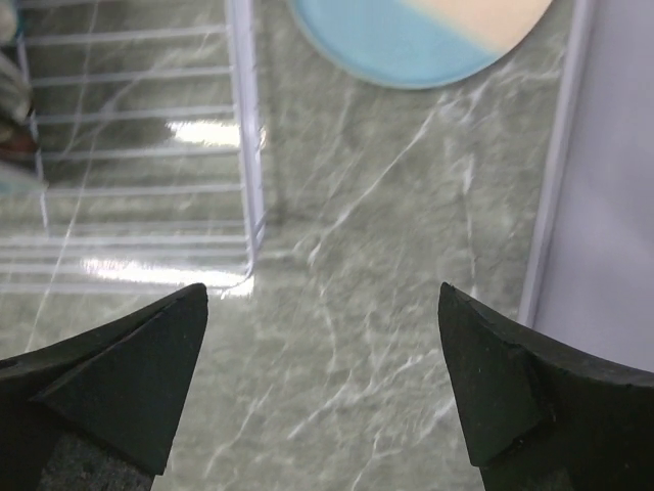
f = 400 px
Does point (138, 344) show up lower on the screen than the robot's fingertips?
yes
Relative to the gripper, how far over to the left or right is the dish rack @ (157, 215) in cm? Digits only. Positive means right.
-15.4
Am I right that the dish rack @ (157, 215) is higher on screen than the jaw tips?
yes
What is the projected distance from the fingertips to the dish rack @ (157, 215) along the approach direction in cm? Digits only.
16.5
